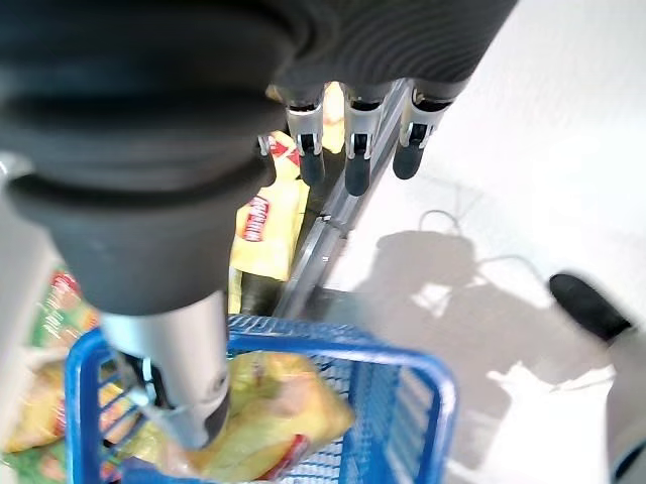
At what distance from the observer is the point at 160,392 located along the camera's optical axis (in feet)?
0.26

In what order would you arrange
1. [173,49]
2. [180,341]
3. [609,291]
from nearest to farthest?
[173,49] → [180,341] → [609,291]

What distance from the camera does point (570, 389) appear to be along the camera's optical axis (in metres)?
0.55

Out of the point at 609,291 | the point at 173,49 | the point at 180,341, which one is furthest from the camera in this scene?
the point at 609,291

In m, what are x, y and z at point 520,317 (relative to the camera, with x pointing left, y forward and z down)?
(-0.375, 0.565, 0.106)

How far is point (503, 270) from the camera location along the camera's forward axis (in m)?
0.57

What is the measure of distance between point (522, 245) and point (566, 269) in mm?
88

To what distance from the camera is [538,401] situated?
0.56 metres

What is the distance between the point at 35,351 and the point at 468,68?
664 mm

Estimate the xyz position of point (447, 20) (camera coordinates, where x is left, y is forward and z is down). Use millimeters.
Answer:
(-29, 66, -49)

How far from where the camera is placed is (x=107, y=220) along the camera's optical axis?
50 mm

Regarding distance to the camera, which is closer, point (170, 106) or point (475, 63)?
point (170, 106)

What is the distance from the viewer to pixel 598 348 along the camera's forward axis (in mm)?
553

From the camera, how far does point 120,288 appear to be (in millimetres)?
61

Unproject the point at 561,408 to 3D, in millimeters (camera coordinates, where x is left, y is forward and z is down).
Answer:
(-439, 551, 263)

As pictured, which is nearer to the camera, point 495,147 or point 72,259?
point 72,259

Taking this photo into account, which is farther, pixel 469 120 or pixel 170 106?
pixel 469 120

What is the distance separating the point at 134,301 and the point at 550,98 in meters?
0.75

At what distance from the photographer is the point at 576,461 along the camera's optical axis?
1.796 feet

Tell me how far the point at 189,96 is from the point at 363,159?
0.15 m

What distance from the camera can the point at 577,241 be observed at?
21.95 inches

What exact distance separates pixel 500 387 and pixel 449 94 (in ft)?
2.01

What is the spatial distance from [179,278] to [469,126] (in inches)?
25.93
